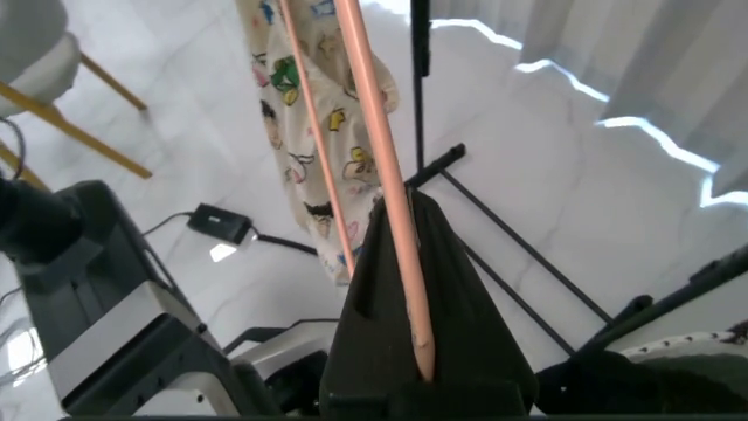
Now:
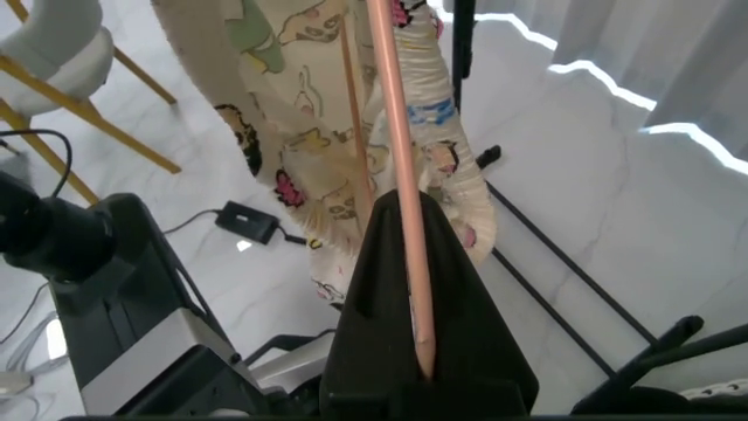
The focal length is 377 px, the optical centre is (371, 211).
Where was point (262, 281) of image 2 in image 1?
[235, 280]
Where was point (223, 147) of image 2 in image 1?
[195, 152]
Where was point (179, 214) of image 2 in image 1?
[151, 218]
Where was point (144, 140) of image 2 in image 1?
[114, 146]
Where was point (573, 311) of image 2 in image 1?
[535, 296]
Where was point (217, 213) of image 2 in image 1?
[190, 215]
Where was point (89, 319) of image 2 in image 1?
[56, 297]
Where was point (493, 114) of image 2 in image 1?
[458, 113]
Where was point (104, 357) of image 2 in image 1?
[72, 331]
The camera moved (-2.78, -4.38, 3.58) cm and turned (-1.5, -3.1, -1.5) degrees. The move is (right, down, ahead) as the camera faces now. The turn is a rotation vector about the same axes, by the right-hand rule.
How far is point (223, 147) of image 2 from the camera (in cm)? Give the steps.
In image 1: (195, 152)
Lens distortion: small
Corrected for the turn = (195, 152) rotated by (1.5, 3.1, 1.5) degrees = (220, 139)
Shift in y = 139 − 147 = -8 px, too small to triangulate
Depth ≈ 148.8 cm
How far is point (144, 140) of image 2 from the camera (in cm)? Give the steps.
In image 1: (114, 146)
Lens distortion: small
Corrected for the turn = (114, 146) rotated by (1.5, 3.1, 1.5) degrees = (143, 132)
Shift in y = 132 − 140 = -8 px, too small to triangulate
Depth ≈ 159.8 cm
